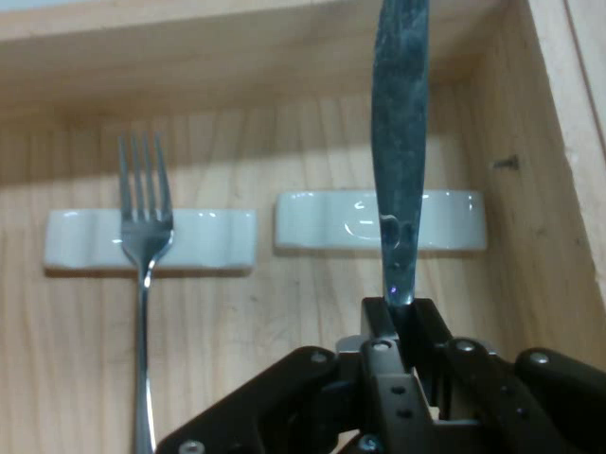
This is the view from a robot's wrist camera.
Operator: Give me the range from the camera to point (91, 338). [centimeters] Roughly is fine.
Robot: Roughly 31cm.
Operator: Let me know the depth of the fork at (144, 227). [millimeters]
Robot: Roughly 315mm.
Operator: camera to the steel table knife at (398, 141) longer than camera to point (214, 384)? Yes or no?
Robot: No.
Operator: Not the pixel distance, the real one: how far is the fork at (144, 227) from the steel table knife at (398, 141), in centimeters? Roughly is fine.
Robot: Roughly 19cm.
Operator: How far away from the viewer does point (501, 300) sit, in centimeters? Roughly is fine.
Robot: Roughly 31cm.
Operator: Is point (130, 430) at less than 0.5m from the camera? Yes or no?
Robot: Yes.
